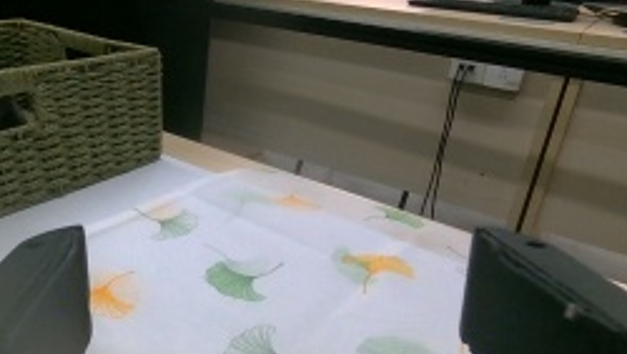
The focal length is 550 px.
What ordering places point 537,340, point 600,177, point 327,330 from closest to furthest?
point 537,340 → point 327,330 → point 600,177

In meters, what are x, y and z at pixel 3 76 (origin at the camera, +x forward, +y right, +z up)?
(0.417, -0.251, 0.083)

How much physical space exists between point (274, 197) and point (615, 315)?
0.461 meters

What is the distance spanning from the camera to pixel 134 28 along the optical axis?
1371 mm

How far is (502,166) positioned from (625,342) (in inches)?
58.40

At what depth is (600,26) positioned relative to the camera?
142.5 cm

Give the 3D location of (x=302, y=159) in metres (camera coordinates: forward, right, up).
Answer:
(1.747, -0.042, 0.053)

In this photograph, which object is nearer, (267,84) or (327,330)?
(327,330)

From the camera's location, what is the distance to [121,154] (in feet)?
1.787

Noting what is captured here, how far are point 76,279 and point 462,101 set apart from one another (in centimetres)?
147.0

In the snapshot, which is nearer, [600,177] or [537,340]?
[537,340]

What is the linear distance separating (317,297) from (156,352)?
0.122 meters

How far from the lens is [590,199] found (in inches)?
56.17

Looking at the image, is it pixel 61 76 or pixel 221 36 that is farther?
pixel 221 36

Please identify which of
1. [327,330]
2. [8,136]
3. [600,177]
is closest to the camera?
[327,330]

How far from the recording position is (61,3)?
116.7 centimetres

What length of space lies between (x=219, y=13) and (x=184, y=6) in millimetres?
164

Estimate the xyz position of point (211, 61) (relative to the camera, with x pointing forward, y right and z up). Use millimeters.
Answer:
(1790, -336, 376)

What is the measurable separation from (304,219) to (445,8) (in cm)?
116.6

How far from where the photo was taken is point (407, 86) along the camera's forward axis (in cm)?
152.8

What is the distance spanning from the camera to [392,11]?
140.0 cm

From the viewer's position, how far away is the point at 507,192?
149.8 cm

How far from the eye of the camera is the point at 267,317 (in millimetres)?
352
